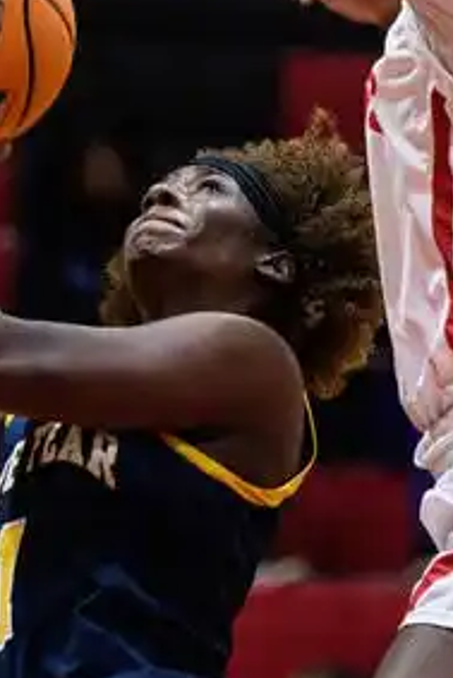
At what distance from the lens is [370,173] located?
6030mm

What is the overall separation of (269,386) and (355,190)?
633 mm

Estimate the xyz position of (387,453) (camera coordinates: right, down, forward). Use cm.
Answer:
(44, 32, 1405)

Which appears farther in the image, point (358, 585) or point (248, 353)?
point (358, 585)

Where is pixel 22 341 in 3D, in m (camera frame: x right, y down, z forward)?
(-0.22, 0.00, 5.48)

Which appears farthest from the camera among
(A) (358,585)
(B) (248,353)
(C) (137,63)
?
(C) (137,63)

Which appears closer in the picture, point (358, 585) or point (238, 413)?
point (238, 413)

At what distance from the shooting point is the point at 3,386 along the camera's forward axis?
5444 millimetres

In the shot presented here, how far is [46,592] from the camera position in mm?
5696

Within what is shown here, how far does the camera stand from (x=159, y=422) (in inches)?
224

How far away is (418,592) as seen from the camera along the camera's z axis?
5.72 m

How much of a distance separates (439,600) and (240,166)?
32.6 inches

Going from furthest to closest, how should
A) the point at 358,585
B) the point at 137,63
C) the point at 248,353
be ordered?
the point at 137,63 → the point at 358,585 → the point at 248,353

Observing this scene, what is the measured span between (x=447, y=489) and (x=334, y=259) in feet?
1.81

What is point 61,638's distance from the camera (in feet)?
18.5

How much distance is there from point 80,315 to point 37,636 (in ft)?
25.5

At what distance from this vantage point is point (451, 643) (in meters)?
5.51

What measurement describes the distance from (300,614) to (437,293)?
752 cm

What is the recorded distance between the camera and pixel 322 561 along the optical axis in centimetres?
1404

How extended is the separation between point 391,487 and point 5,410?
852 centimetres

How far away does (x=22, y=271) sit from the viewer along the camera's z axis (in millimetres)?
14124

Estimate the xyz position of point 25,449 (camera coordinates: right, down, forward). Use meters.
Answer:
(-0.24, 0.13, 5.97)
